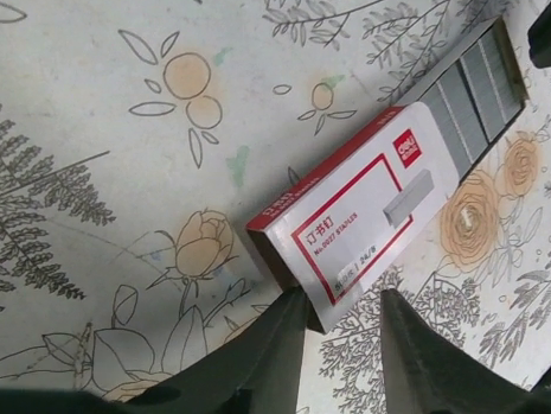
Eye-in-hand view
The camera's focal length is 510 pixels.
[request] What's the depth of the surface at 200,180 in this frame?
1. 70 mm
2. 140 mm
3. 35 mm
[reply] 2
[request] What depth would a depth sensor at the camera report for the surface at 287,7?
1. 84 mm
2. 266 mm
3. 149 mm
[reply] 3
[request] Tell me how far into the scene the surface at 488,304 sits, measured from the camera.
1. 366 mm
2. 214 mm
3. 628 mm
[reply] 2
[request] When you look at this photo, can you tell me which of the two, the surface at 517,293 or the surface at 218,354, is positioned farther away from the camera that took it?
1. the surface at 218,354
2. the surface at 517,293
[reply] 2
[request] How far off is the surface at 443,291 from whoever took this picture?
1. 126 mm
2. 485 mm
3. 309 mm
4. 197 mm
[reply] 4
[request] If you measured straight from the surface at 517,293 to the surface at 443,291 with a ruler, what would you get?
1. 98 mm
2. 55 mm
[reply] 2
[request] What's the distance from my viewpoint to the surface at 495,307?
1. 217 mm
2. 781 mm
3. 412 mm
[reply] 1
